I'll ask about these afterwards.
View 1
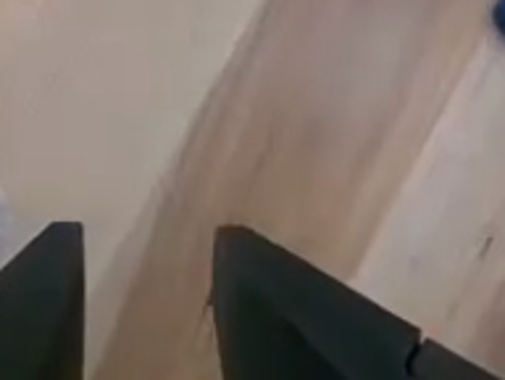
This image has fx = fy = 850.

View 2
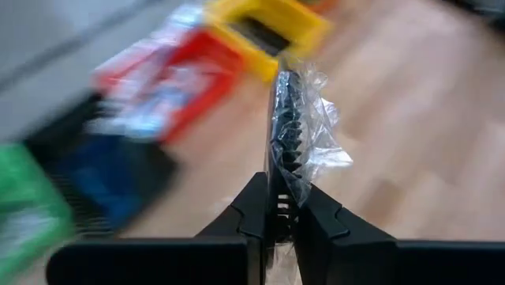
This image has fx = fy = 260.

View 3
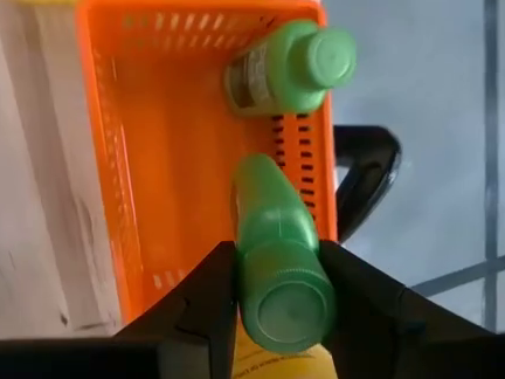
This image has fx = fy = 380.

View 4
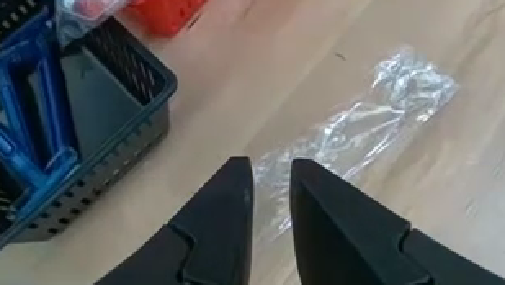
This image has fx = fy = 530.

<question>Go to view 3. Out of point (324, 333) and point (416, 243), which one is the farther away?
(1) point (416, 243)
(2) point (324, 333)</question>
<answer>1</answer>
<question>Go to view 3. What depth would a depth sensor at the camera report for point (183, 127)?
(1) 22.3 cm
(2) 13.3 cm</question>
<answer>1</answer>
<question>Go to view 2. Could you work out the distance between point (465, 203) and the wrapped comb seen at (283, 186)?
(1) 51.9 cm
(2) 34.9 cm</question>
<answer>2</answer>
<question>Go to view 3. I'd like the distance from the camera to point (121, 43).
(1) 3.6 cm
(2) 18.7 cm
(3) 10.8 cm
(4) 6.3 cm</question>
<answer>2</answer>
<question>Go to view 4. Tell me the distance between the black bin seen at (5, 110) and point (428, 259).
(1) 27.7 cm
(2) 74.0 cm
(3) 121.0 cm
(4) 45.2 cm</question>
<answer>1</answer>
